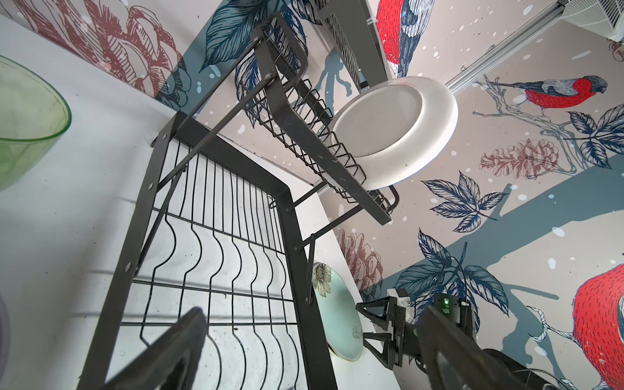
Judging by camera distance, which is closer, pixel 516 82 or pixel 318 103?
pixel 318 103

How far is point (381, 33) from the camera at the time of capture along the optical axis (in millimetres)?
551

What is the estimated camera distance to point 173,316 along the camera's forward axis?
0.826 ft

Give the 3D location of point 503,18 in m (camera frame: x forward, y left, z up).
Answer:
(0.647, -0.571, 0.475)

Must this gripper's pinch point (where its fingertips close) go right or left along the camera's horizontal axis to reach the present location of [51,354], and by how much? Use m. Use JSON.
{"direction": "left", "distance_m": 0.206}

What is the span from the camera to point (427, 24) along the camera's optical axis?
58.0 centimetres

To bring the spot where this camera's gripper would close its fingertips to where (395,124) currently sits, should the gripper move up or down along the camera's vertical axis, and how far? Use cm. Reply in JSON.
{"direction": "up", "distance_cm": 13.2}

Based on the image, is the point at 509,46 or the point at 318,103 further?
the point at 509,46

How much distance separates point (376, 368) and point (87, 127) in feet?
2.413

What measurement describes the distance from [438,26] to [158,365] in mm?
809

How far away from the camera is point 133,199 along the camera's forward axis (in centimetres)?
29.2

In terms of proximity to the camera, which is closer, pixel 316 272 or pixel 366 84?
pixel 366 84

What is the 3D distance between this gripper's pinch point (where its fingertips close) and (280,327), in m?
0.324

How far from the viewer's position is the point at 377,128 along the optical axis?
1.009 ft

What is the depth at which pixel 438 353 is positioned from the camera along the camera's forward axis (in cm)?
8.0

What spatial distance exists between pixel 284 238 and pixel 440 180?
22.26 inches

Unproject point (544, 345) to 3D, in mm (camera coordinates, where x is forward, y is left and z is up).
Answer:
(525, -561, -350)

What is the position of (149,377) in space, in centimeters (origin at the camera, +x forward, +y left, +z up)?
(6.3, 4.7, -5.1)

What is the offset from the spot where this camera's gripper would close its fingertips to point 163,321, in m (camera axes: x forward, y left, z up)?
(0.149, 0.162, -0.085)

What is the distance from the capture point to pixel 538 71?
65.8 centimetres

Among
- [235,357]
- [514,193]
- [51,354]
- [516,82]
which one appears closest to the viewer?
[51,354]

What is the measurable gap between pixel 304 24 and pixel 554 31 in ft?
2.572

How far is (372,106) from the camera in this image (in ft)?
1.117

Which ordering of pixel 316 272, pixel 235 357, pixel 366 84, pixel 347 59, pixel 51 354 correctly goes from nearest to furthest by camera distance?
pixel 51 354, pixel 235 357, pixel 347 59, pixel 366 84, pixel 316 272

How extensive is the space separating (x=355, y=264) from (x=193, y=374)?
31.38 inches

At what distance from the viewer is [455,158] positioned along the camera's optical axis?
723 mm

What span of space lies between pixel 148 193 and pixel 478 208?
2.621 feet
